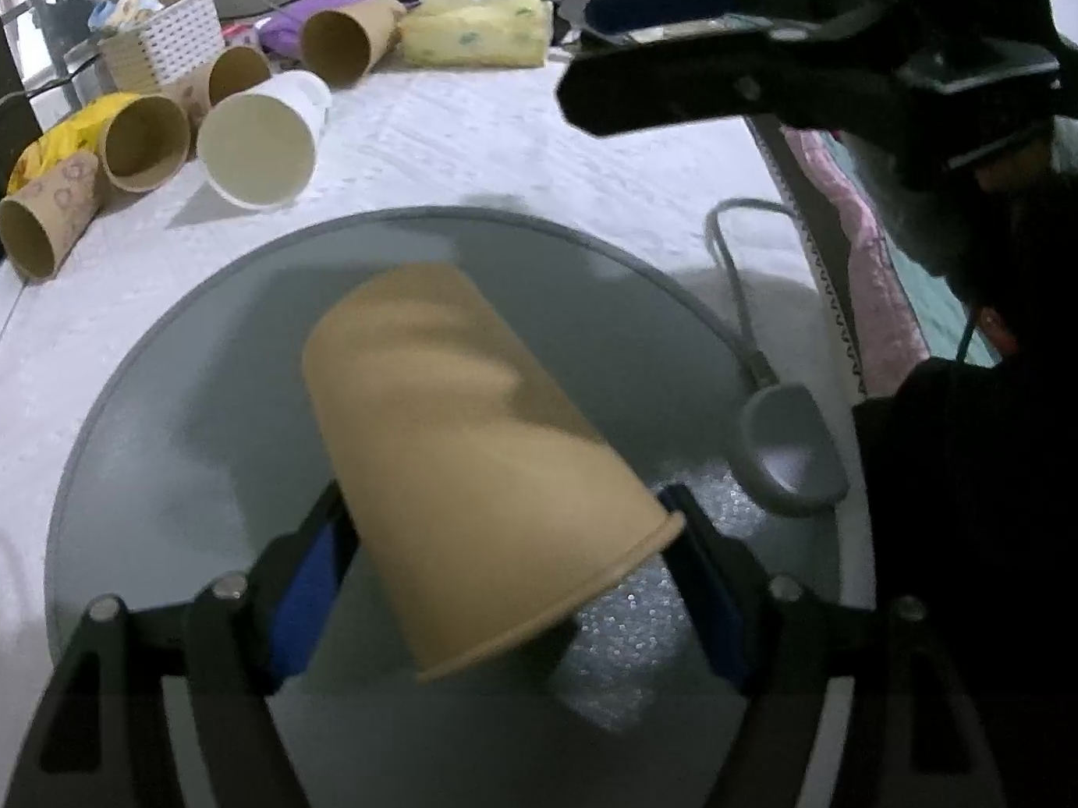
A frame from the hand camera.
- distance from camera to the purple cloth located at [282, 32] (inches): 13.8
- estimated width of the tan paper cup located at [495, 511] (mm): 49
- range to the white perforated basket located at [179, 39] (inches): 11.0
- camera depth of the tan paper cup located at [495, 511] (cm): 7.5
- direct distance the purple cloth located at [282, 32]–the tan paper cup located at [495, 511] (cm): 50.3
